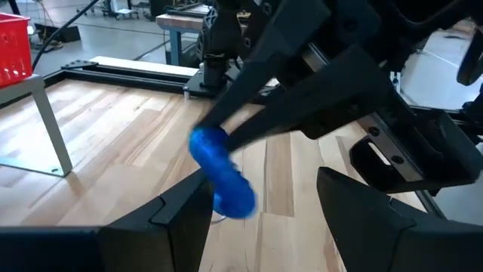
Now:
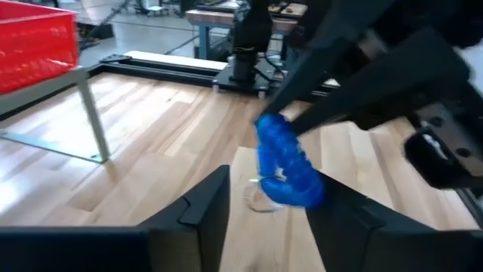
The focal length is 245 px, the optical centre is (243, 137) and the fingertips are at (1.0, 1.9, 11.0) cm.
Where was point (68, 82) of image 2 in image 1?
[21, 92]
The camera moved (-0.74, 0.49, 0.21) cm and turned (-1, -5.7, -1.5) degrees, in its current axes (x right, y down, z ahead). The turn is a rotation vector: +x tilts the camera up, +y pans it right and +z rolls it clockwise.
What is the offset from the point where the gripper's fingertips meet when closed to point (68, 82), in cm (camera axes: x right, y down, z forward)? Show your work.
Same point in image 1: (21, 92)
Lens distortion: small
Corrected for the turn = (21, 92) rotated by (1, 5.7, 1.5) degrees = (62, 86)
Shift in x = 62 - 68 = -6 px, too small to triangulate
Depth by eye ≈ 26.7 cm
Right of the camera ≈ -19.3 cm
Down from the camera ≈ -6.1 cm
Offset = (right, down, depth) - fingertips = (-19.3, -6.1, 26.7) - (1.0, 1.9, 11.0) = (-20.3, -8.0, 15.7) cm
Is that point where the fingertips would close? no
